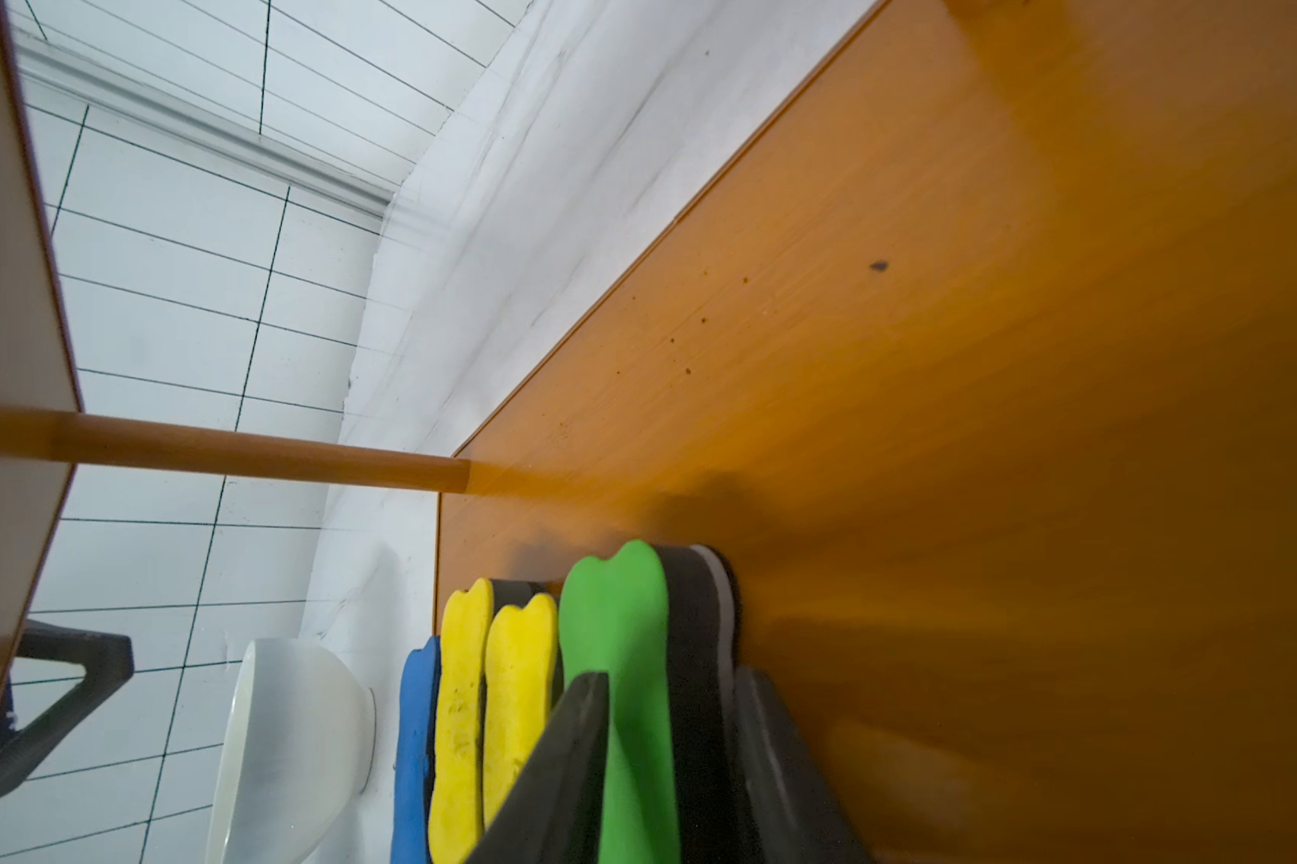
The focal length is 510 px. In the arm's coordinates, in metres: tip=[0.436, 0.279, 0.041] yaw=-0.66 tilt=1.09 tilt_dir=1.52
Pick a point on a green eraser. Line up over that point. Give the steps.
Green eraser: pixel (615, 622)
Where the gripper would land: (673, 699)
Offset right in the picture ≈ -0.010 m
Offset up in the picture ≈ 0.013 m
Picture right, in the arm's axes = (cos(yaw), sin(yaw)) = (cos(-0.66), sin(-0.66)) = (0.790, -0.613)
Picture up, in the arm's axes = (-sin(yaw), cos(yaw)) = (0.613, 0.790)
Move = offset right × picture right + offset up × picture up = -0.010 × (0.790, -0.613) + 0.013 × (0.613, 0.790) = (0.000, 0.016) m
New position = tip + move = (0.436, 0.279) + (0.000, 0.016) = (0.436, 0.295) m
Length of the move = √(0.000² + 0.016²) = 0.016 m
Lined up to begin with (within 0.02 m)? 0.016 < 0.02, so yes
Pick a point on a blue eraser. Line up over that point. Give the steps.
Blue eraser: pixel (413, 740)
Where the gripper would land: (673, 699)
Offset right in the picture ≈ -0.125 m
Offset up in the picture ≈ -0.023 m
Picture right, in the arm's axes = (cos(yaw), sin(yaw)) = (cos(-0.66), sin(-0.66)) = (0.790, -0.613)
Picture up, in the arm's axes = (-sin(yaw), cos(yaw)) = (0.613, 0.790)
Move = offset right × picture right + offset up × picture up = -0.125 × (0.790, -0.613) + (-0.023) × (0.613, 0.790) = (-0.113, 0.058) m
New position = tip + move = (0.436, 0.279) + (-0.113, 0.058) = (0.323, 0.337) m
Length of the move = √((-0.113)² + 0.058²) = 0.127 m
Lined up to begin with (within 0.02 m)? 0.127 ≥ 0.02, so no
